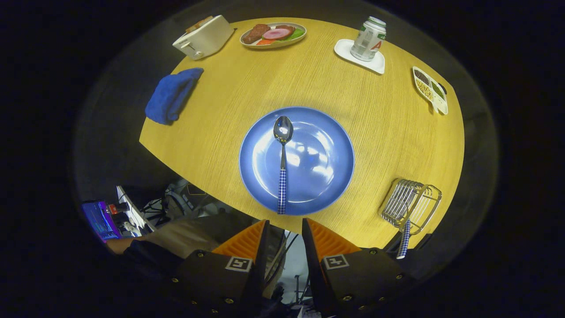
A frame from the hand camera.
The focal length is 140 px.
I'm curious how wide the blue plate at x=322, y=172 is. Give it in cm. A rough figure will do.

20 centimetres

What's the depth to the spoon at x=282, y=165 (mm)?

251 millimetres

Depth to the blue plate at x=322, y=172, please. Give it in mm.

253 millimetres

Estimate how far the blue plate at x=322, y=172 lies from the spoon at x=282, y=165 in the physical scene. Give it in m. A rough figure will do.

0.07 metres

